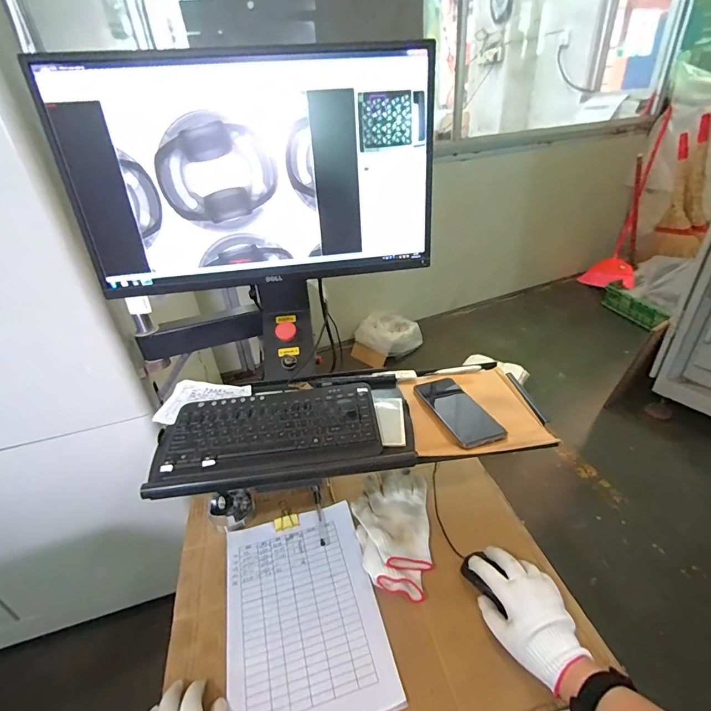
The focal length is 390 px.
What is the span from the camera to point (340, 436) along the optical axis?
578 mm

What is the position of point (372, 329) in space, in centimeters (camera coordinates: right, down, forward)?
(10.0, -14.8, 226.2)

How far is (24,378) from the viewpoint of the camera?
2.906ft

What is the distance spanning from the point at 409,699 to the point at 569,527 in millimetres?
1064

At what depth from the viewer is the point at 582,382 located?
6.525ft

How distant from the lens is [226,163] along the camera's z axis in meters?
0.588

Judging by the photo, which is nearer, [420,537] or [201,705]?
[201,705]

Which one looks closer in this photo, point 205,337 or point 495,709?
point 495,709

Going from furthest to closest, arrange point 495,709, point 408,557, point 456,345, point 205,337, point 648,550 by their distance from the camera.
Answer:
point 456,345
point 648,550
point 205,337
point 408,557
point 495,709

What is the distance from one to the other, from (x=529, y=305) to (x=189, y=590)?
248.5cm

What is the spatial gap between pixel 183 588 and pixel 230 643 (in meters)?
0.119

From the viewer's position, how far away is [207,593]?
60.3 centimetres

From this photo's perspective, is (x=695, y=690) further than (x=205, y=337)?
Yes

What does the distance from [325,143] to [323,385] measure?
1.295 feet

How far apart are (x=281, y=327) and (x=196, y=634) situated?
506 millimetres

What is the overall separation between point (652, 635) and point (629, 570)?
164 mm

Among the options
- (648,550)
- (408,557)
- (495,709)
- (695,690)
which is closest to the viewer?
(495,709)

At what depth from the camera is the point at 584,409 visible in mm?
1760

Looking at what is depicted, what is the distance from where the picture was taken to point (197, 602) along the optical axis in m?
0.593

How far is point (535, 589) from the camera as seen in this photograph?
0.513 metres

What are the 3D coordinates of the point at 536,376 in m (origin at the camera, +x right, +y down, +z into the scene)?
(0.991, 0.116, 2.151)

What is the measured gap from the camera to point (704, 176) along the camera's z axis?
2.114 m

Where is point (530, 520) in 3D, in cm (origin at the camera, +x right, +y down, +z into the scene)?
(59.7, 56.1, 134.2)
